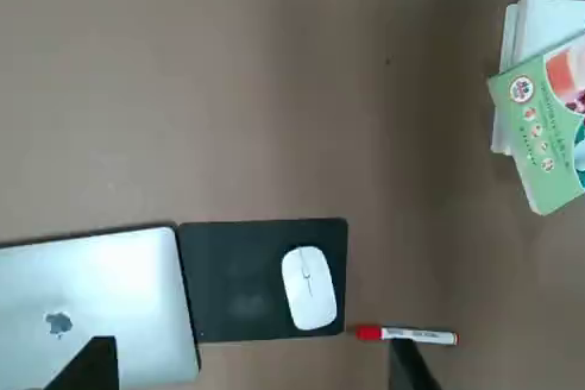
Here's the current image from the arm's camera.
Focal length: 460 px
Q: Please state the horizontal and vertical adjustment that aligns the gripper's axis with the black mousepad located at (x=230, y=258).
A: Left: 6.1 cm, down: 7.9 cm.
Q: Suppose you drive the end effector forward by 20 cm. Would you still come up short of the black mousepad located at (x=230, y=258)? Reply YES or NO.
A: YES.
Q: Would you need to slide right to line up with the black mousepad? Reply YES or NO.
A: NO.
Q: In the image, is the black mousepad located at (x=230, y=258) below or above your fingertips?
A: Above.
